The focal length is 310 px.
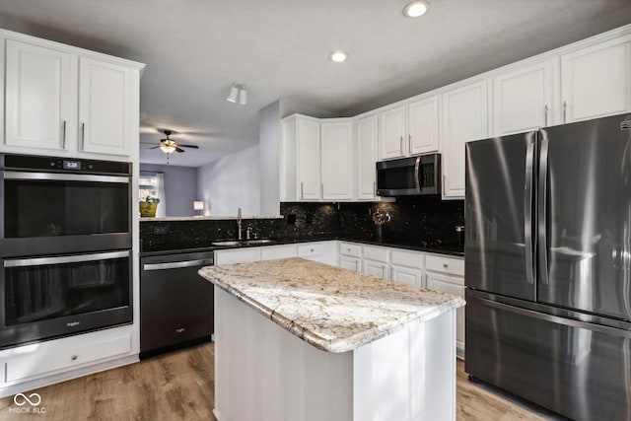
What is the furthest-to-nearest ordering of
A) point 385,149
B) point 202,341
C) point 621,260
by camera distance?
point 385,149 → point 202,341 → point 621,260

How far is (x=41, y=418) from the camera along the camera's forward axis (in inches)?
72.8

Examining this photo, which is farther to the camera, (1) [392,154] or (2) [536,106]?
(1) [392,154]

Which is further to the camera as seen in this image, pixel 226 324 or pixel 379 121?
pixel 379 121

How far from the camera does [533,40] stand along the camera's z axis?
249 cm

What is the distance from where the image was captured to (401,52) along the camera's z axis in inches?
105

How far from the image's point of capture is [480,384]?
2.21 meters

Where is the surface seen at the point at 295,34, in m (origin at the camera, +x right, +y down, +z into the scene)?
(-0.16, -1.37, 2.38)

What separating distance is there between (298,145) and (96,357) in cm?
282

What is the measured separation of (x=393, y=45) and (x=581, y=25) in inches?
52.9

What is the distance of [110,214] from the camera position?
2.37 m

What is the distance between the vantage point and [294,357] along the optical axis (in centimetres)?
113

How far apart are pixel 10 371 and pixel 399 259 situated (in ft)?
10.2

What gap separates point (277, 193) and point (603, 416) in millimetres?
3329

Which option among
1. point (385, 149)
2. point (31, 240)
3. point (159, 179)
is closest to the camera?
point (31, 240)

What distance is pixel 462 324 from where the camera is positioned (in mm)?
2518

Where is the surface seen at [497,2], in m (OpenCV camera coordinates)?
(1.19, -1.36, 2.00)

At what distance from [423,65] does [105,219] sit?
10.1ft

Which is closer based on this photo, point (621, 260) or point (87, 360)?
point (621, 260)

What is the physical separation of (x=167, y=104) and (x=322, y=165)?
2263mm

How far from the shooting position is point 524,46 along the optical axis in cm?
258

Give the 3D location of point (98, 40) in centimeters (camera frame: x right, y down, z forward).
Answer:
(-173, -135, 244)

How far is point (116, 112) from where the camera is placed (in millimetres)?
2400
